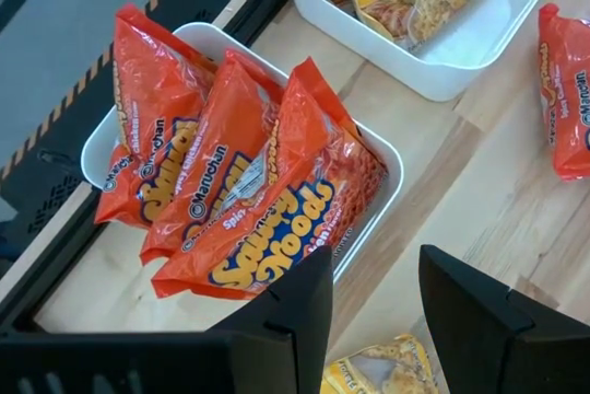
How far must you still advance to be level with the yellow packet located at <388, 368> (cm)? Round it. The yellow packet located at <388, 368>: 11 centimeters.
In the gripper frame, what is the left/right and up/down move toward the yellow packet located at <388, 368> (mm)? It's 25 millimeters right and 156 millimeters down.
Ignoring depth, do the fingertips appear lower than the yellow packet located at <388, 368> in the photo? No.
